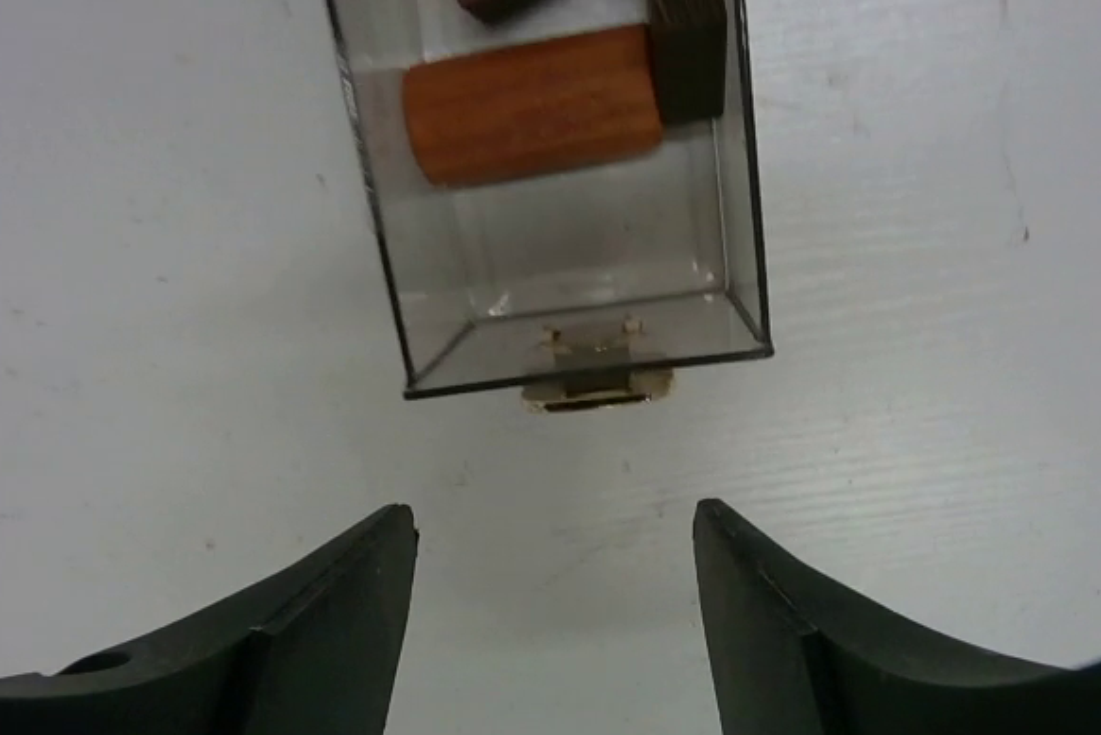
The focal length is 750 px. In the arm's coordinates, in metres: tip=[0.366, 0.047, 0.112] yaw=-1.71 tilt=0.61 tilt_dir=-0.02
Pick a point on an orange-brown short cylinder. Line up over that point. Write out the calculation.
Orange-brown short cylinder: pixel (529, 129)
Where the gripper would land: (585, 411)
Gap right in the picture ≈ -0.010 m
Gap up in the picture ≈ 0.078 m
Picture right, in the arm's axes = (cos(yaw), sin(yaw)) = (cos(-1.71), sin(-1.71)) = (-0.139, -0.990)
Picture up, in the arm's axes = (-sin(yaw), cos(yaw)) = (0.990, -0.139)
Move = gap right × picture right + gap up × picture up = -0.010 × (-0.139, -0.990) + 0.078 × (0.990, -0.139) = (0.079, -0.001) m
Goal = tip + move = (0.366, 0.047) + (0.079, -0.001) = (0.445, 0.046) m
Length of the move = √(0.079² + (-0.001)²) = 0.079 m
Lined up already (within 0.02 m)? 0.079 ≥ 0.02, so no
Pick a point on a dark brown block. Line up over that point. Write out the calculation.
Dark brown block: pixel (686, 38)
Where the gripper would land: (585, 411)
Gap right in the picture ≈ 0.027 m
Gap up in the picture ≈ 0.095 m
Picture right, in the arm's axes = (cos(yaw), sin(yaw)) = (cos(-1.71), sin(-1.71)) = (-0.139, -0.990)
Picture up, in the arm's axes = (-sin(yaw), cos(yaw)) = (0.990, -0.139)
Move = gap right × picture right + gap up × picture up = 0.027 × (-0.139, -0.990) + 0.095 × (0.990, -0.139) = (0.090, -0.040) m
Goal = tip + move = (0.366, 0.047) + (0.090, -0.040) = (0.456, 0.007) m
Length of the move = √(0.090² + (-0.040)²) = 0.098 m
Lined up already (within 0.02 m)? 0.098 ≥ 0.02, so no
